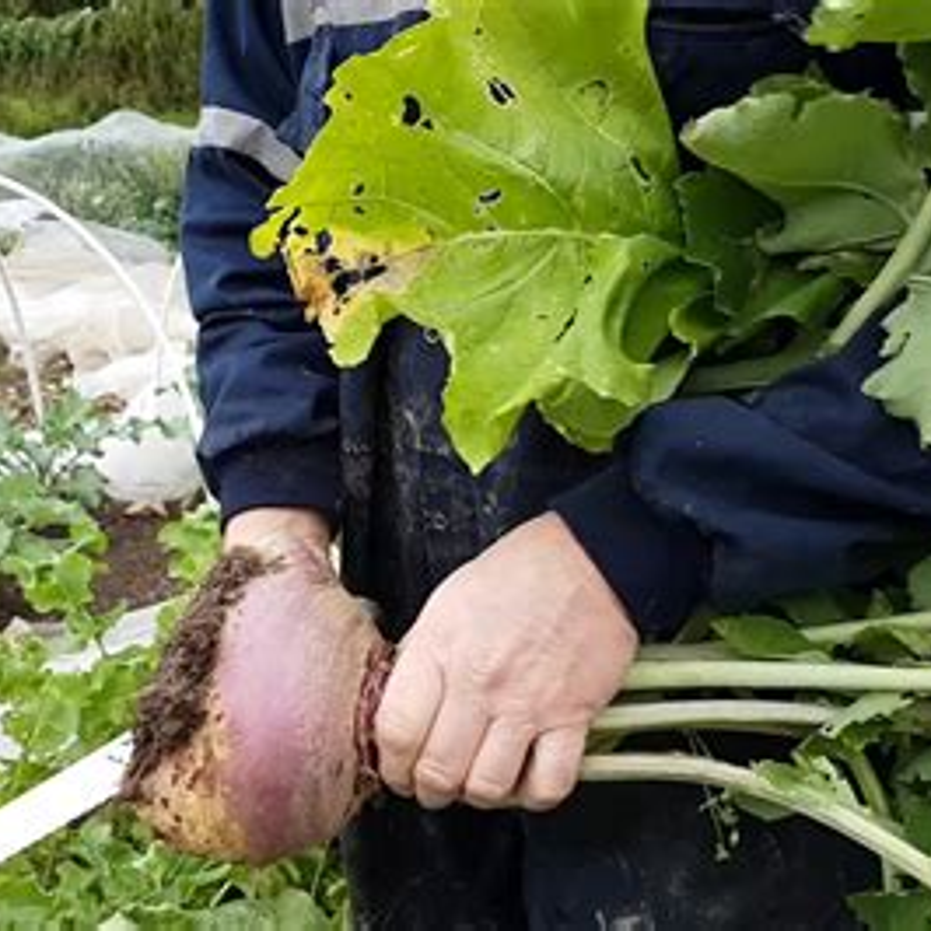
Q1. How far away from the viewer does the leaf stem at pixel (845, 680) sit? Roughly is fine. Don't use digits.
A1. one hundred thirty-seven centimetres

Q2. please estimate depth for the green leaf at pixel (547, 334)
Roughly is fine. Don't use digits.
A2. one hundred thirty-four centimetres

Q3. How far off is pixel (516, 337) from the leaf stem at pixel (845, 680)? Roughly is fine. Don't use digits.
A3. twenty centimetres

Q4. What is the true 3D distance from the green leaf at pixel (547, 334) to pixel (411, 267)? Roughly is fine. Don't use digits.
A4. seven centimetres

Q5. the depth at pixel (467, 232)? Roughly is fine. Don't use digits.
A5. one hundred thirty-seven centimetres

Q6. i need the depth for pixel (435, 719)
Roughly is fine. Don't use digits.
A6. one hundred thirty-eight centimetres

